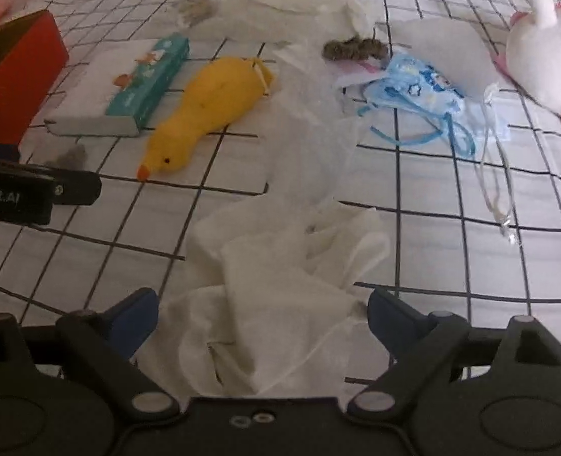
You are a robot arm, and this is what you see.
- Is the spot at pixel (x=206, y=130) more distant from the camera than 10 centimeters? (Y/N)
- Y.
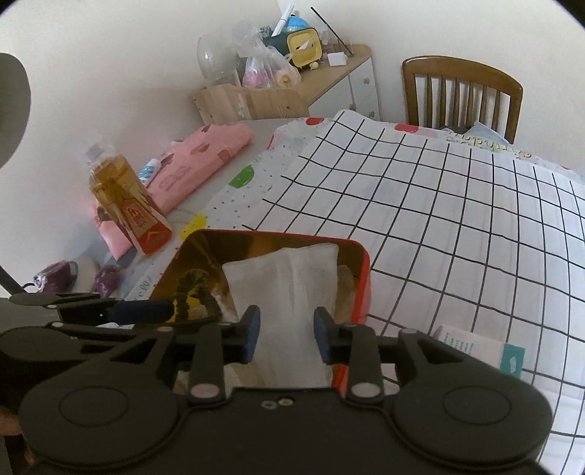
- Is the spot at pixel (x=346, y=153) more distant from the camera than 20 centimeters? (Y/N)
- Y.
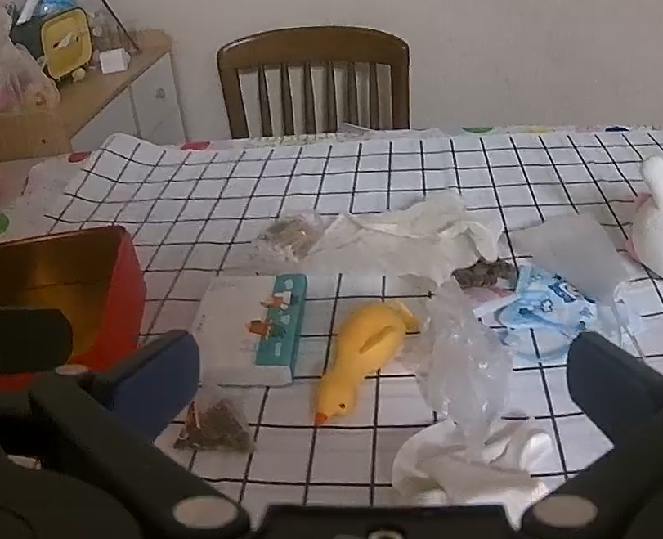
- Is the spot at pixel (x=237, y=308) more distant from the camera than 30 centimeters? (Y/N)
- Y.
